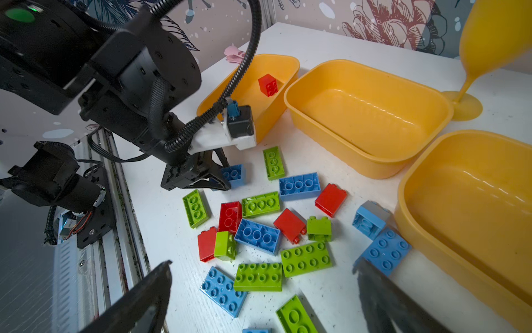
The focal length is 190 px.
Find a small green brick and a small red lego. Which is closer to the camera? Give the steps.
Small green brick: pixel (307, 258), depth ~ 25.1 cm
Small red lego: pixel (207, 236), depth ~ 29.9 cm
Comparison: 25.1 < 29.9
Closer: small green brick
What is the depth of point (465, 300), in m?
0.20
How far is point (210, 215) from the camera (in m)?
0.34
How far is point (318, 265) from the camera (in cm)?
24.4
